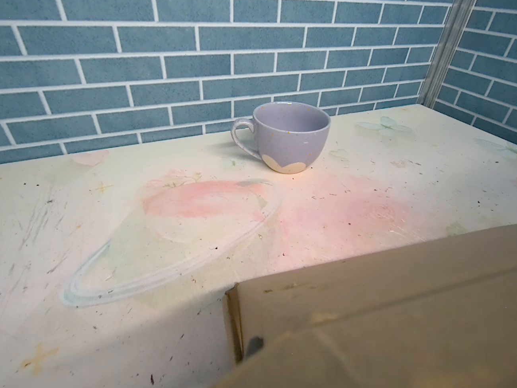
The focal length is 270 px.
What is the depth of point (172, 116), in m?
0.515
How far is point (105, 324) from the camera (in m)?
0.227
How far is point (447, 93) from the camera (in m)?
0.743
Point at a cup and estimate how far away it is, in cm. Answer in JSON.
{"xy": [288, 134], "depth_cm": 37.1}
